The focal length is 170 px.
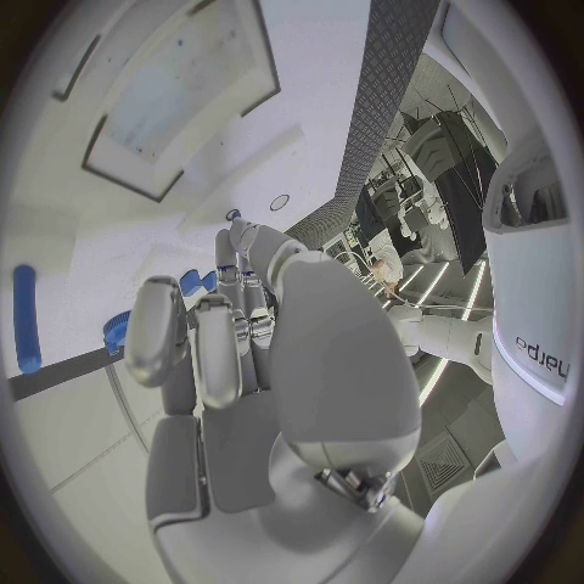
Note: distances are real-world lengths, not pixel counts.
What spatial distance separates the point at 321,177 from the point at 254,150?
0.343 ft

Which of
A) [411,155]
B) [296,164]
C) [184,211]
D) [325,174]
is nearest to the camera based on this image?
[184,211]

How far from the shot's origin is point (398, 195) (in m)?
1.70

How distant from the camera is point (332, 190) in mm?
216

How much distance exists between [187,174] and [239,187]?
4.3 cm

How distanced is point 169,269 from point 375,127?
244 millimetres

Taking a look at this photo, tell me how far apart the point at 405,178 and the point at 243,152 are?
8.228 feet

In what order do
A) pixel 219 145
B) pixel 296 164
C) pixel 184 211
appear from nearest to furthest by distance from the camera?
pixel 219 145
pixel 184 211
pixel 296 164

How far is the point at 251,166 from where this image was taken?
0.10 m

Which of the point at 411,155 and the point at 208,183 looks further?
the point at 411,155

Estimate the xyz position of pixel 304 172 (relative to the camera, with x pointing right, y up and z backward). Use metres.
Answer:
(0.018, 0.091, -0.140)

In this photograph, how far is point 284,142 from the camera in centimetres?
9.6

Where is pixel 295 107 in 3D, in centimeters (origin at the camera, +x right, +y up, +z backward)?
(0.5, 8.7, -7.4)

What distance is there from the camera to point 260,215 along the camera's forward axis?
0.526 feet

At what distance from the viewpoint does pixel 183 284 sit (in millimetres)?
162

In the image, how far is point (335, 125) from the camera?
10.4cm

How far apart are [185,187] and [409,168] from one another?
2412 millimetres

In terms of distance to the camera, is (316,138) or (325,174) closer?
(316,138)

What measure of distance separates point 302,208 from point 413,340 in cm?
41.4

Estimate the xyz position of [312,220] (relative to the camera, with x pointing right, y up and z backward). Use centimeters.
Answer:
(4.8, 10.3, -29.0)

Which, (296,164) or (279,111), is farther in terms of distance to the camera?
(296,164)

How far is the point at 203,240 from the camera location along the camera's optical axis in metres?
0.14

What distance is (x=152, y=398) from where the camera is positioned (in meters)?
0.54
